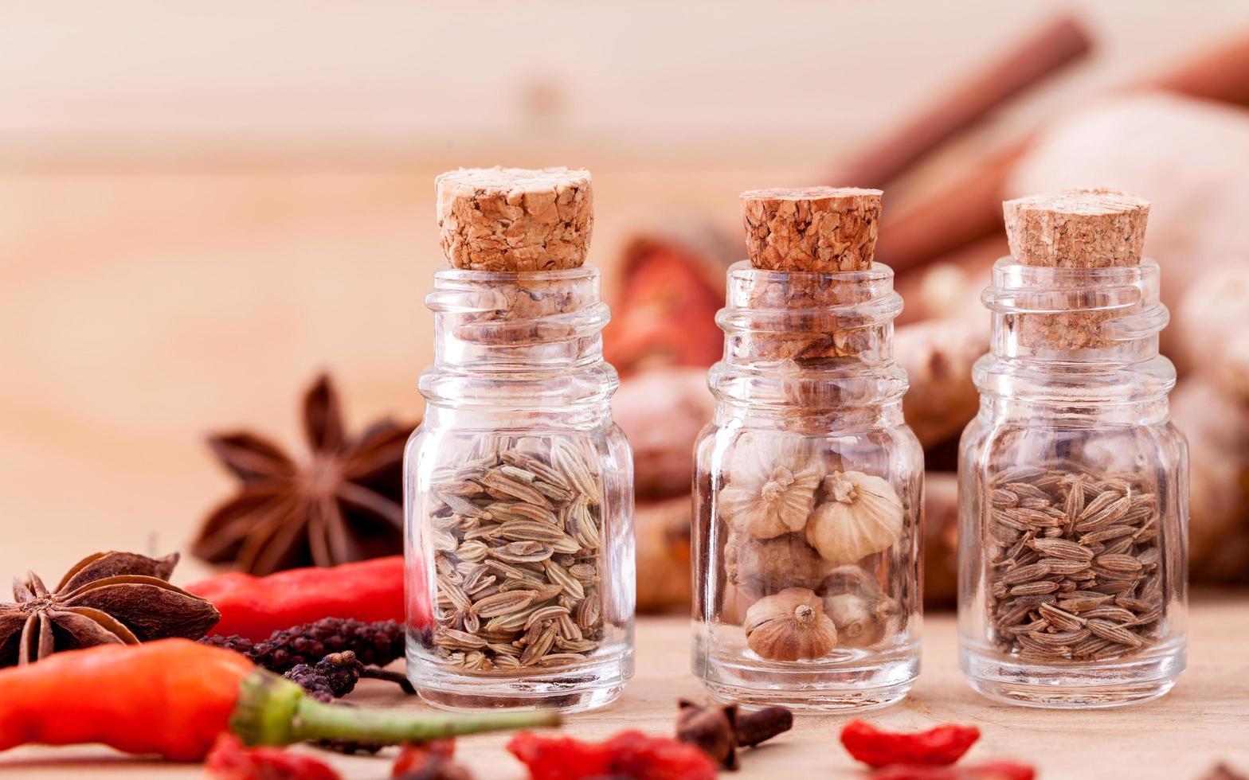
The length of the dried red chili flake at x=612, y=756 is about 18 mm.
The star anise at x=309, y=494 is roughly 29 mm across.
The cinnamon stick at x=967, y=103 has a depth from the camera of 381 mm.
